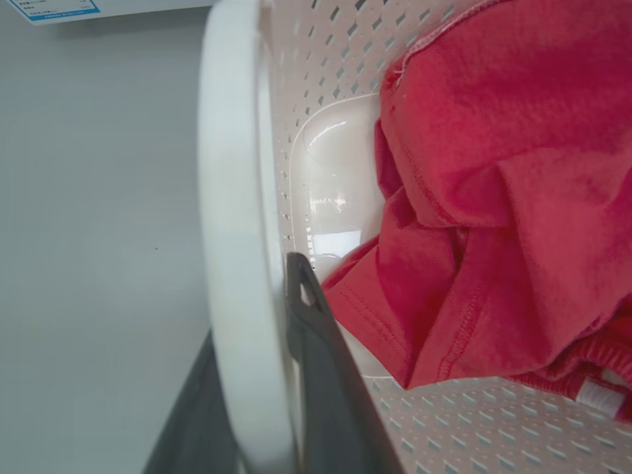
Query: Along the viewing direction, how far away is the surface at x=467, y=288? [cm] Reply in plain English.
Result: In this image, the depth of the surface at x=467, y=288 is roughly 18.0 centimetres.
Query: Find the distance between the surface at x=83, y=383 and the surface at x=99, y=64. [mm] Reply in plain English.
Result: A straight line from the surface at x=83, y=383 to the surface at x=99, y=64 would be 312 millimetres long.
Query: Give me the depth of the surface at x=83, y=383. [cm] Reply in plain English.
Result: The camera is separated from the surface at x=83, y=383 by 28.7 centimetres.
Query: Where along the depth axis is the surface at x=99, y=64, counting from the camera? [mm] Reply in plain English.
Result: Looking through the camera, the surface at x=99, y=64 is about 305 millimetres away.
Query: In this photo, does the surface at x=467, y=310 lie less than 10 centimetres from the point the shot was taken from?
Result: Nope
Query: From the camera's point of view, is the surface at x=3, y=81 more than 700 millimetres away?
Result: Nope
